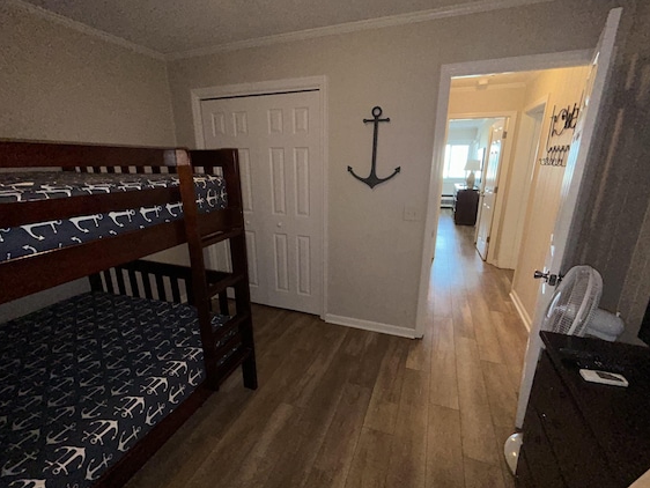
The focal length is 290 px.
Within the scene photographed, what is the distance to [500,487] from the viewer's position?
1.34 meters

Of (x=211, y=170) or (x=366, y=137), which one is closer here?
(x=211, y=170)

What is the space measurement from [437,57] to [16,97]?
9.10ft

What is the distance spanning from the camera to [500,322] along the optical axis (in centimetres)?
273

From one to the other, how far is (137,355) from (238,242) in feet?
2.50

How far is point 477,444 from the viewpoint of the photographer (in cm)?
154

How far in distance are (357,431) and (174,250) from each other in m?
2.40

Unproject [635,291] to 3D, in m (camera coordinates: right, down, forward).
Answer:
(1.41, 0.22, 1.31)

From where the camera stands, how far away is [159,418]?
1251 mm

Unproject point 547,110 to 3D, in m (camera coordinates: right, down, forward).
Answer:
(2.20, -1.32, 2.88)

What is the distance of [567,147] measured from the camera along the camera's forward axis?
2.23m

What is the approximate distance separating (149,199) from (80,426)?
88cm

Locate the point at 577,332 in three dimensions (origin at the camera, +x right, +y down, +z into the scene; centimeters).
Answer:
(102, 36, 116)

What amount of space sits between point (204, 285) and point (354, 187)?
1.45 m

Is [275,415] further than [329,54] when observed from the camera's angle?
No

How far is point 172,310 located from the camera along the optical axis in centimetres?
183

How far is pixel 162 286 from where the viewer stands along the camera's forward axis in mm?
2034

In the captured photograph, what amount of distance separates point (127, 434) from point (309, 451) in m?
0.88

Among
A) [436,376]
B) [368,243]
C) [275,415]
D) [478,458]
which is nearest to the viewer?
[478,458]

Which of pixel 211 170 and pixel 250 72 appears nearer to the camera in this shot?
pixel 211 170

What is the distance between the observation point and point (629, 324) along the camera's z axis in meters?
1.31

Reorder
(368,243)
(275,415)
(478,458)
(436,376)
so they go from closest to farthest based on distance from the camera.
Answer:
(478,458), (275,415), (436,376), (368,243)

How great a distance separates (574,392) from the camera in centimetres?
89
